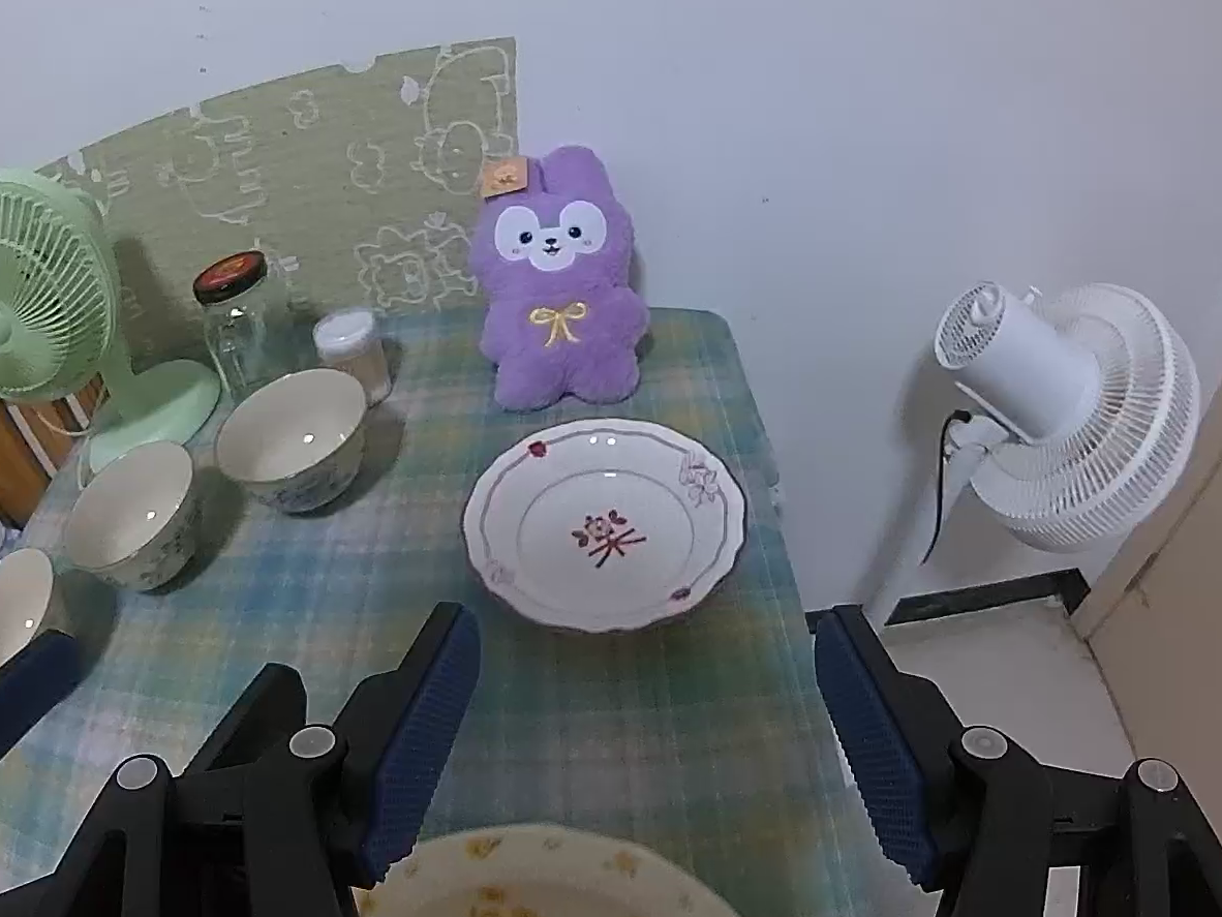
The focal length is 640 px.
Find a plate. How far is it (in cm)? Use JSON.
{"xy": [601, 525], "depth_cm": 41.9}
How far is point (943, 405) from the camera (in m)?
0.765
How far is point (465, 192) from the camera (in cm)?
53.9
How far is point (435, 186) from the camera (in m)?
0.531
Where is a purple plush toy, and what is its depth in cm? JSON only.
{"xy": [567, 324], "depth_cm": 48.5}
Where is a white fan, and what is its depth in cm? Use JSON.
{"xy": [1083, 380], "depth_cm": 49.4}
